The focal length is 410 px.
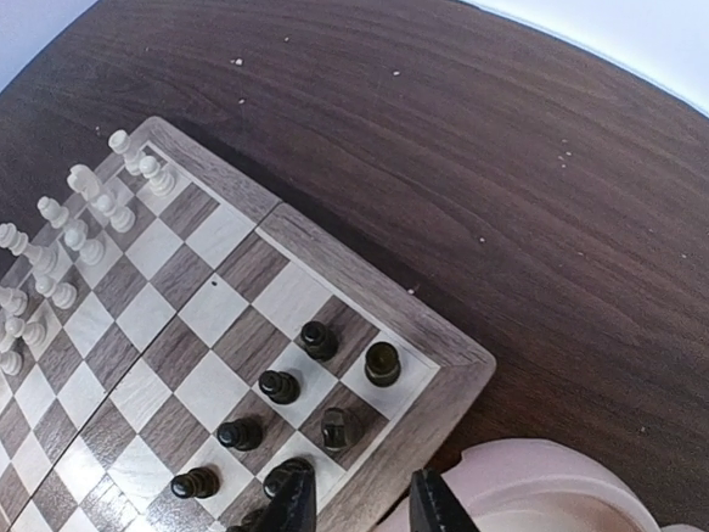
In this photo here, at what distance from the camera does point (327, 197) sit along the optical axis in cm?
25.6

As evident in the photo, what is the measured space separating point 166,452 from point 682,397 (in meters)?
0.292

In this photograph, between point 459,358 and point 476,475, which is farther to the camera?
point 459,358

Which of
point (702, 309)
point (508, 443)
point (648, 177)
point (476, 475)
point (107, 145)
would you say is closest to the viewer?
point (476, 475)

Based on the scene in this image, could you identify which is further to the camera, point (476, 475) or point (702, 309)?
point (702, 309)

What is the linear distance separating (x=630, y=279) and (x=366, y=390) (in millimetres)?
177

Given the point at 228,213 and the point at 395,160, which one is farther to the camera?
the point at 395,160

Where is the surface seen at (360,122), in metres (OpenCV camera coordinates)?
(0.004, -0.101, 0.279)

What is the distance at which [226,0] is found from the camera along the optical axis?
0.376 metres

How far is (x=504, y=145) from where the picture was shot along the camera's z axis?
10.36 inches

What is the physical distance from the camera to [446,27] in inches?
12.71

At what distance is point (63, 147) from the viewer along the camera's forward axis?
306mm

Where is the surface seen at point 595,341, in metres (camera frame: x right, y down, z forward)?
(0.137, 0.043, 0.205)

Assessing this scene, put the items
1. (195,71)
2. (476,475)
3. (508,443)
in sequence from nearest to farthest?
(476,475), (508,443), (195,71)

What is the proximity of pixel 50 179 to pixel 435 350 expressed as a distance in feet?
1.131

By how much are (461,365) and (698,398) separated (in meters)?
0.165

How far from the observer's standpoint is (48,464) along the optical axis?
6.81 inches

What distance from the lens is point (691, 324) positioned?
7.92 inches

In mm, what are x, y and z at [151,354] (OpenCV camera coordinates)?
(-107, 47, 197)

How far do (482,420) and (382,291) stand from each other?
0.085 metres

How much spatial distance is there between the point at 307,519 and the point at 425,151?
0.772 feet

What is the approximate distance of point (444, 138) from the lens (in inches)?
10.56

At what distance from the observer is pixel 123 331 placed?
20.3cm
